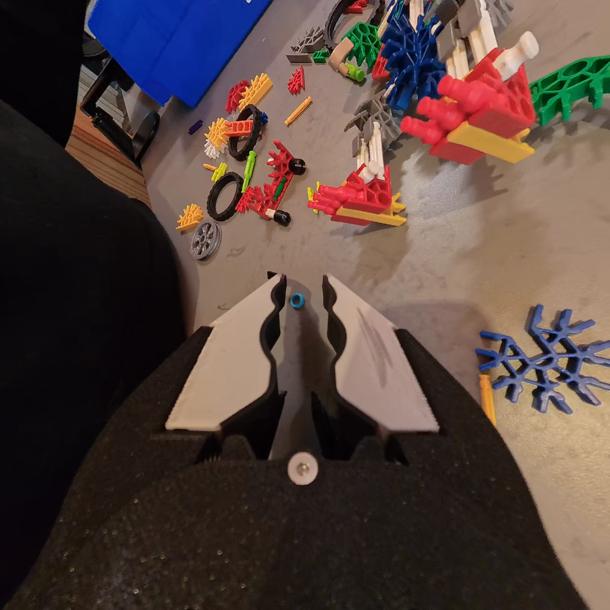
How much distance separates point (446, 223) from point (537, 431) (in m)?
0.093

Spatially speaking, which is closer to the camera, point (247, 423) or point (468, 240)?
point (247, 423)

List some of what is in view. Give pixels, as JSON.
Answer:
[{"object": "blue ring", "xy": [296, 301]}]

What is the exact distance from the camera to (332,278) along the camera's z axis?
0.426 feet

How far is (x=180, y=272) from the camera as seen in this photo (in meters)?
0.256

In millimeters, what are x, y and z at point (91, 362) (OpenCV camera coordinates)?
(-132, 36, 158)

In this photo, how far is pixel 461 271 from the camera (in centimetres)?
11.7

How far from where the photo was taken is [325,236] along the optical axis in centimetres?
16.4

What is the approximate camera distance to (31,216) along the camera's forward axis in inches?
5.99

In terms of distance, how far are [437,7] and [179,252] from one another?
0.830 ft

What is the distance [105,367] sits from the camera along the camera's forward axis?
165 millimetres

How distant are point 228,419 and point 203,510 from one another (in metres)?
0.020

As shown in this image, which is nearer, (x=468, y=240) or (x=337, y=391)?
(x=337, y=391)

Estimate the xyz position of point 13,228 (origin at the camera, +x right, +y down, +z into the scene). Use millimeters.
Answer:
(-162, -42, 142)

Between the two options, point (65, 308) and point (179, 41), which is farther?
point (179, 41)

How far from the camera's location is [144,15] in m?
0.234

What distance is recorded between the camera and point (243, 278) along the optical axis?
20.1cm

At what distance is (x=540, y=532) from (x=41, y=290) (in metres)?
0.225
